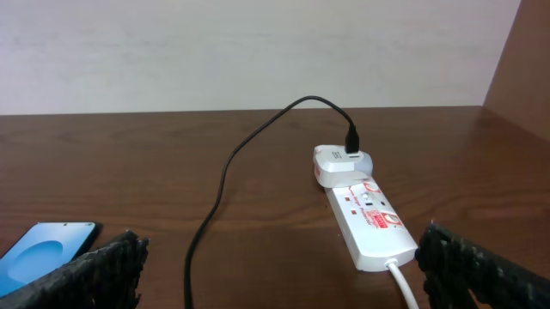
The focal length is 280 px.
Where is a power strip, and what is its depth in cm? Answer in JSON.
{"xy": [381, 244], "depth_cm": 27.4}
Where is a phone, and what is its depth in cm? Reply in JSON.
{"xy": [54, 241], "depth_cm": 29.4}
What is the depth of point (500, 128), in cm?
56.0
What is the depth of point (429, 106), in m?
0.651
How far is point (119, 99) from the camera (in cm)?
58.4
